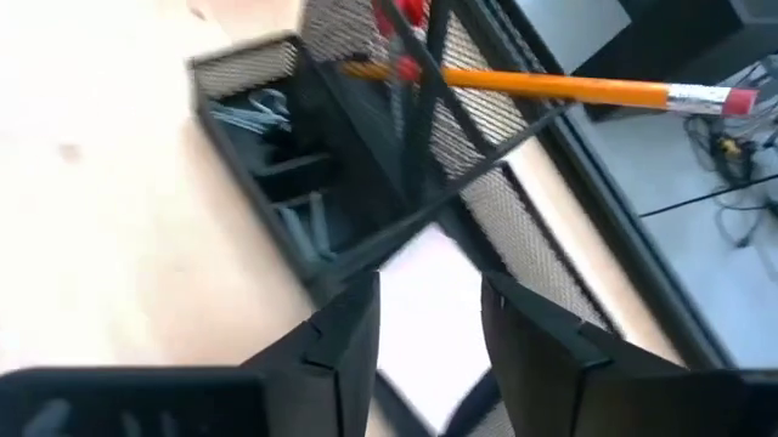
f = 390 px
Operator: How far laterally do the gripper fingers have to travel to be aligned with the orange pencil, in m?
Robot: right 0.088 m
Operator: In gripper-forward terms, how far away is the orange pencil from the tips, in m?
Robot: roughly 0.025 m
Operator: Vertical misalignment, gripper frame, to the orange pencil: how much and which way, in m?
Robot: up 0.048 m
